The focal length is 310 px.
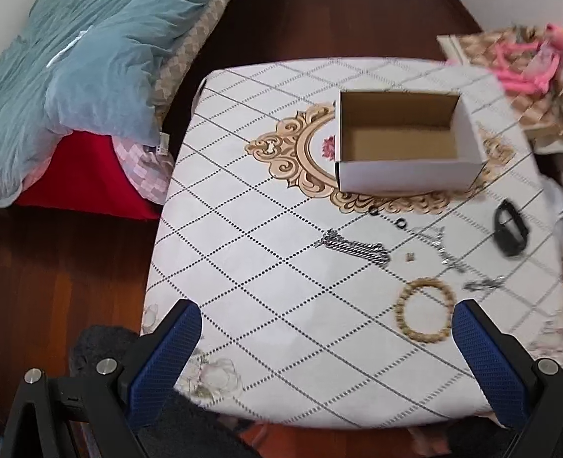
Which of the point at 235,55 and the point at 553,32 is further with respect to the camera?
the point at 235,55

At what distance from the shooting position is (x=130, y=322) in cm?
85.1

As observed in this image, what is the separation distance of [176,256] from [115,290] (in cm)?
67.7

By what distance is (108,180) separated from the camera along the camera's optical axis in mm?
621

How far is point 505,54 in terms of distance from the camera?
667 mm

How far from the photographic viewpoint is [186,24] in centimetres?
60.8

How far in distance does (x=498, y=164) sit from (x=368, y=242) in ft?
0.764

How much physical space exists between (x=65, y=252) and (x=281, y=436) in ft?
3.352

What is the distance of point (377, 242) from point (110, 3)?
1.091m

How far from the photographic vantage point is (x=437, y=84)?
1.407ft

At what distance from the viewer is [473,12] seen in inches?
39.60

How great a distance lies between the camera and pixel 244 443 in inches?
11.66

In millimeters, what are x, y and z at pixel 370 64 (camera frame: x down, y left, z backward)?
(-295, -153, -473)

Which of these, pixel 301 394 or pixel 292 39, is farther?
pixel 292 39

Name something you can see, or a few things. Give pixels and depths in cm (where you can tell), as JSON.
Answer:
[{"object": "wooden bead bracelet", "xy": [423, 316]}, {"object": "open empty cardboard box", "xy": [400, 143], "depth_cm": 39.5}, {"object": "black band", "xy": [510, 227]}, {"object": "blue quilt", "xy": [88, 64], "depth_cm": 42.6}, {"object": "silver chain", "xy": [356, 249]}, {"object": "table", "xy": [248, 273], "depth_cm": 36.9}]

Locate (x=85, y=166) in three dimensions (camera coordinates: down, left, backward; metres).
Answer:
(-0.135, 0.460, -0.596)

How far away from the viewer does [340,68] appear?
0.480 m

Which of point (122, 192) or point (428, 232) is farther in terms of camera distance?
point (122, 192)
